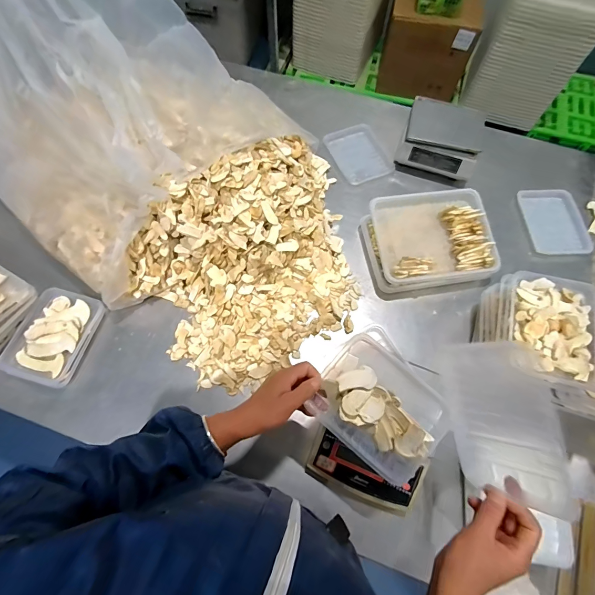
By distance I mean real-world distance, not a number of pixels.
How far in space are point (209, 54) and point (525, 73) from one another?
162.6 cm

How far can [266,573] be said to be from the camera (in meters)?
0.226

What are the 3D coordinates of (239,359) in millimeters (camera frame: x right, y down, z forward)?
(-118, 125, 686)

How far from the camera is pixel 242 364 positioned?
0.684m

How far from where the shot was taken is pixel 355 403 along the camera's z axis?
0.455 m

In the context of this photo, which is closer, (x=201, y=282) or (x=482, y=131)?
(x=201, y=282)

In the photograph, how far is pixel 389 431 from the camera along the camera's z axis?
463 millimetres

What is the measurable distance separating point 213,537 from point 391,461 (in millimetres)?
311

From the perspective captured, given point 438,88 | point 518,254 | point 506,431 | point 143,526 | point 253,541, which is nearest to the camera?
point 143,526

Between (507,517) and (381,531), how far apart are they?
255 mm

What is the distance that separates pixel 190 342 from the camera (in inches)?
27.62

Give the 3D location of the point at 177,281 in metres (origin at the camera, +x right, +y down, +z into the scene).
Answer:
(-0.263, -0.034, 0.743)

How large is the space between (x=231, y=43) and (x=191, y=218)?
1.987 m

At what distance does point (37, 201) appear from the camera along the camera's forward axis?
0.707 m

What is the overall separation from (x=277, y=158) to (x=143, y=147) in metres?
0.279

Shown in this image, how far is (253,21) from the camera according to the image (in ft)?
6.612

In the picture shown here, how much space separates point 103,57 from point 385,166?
0.681m

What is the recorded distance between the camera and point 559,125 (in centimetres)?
194.3

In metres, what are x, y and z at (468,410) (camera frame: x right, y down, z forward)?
(0.225, 0.149, 0.445)

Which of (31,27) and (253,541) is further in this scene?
(31,27)

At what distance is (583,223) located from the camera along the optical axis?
0.821m

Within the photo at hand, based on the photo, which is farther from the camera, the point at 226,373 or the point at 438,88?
the point at 438,88

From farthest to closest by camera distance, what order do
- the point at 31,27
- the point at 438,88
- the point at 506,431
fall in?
the point at 438,88 → the point at 31,27 → the point at 506,431
